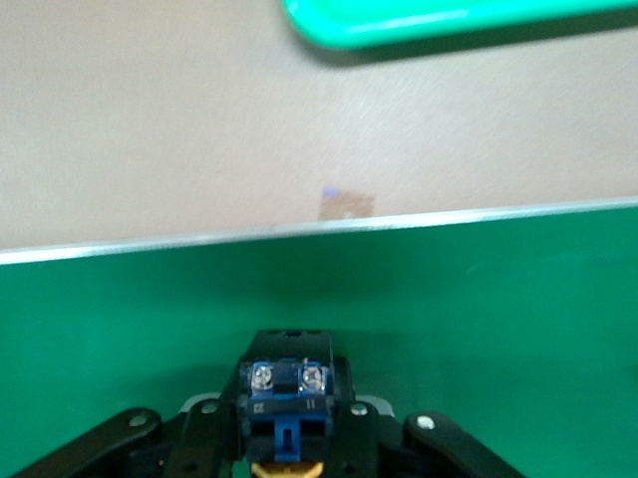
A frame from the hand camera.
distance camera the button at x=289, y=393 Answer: 4.6 inches.
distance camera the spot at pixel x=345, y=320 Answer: 5.8 inches.
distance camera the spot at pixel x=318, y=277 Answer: 5.8 inches.
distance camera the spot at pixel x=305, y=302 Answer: 5.8 inches.
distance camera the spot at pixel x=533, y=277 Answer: 5.6 inches.
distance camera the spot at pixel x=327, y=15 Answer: 7.1 inches.
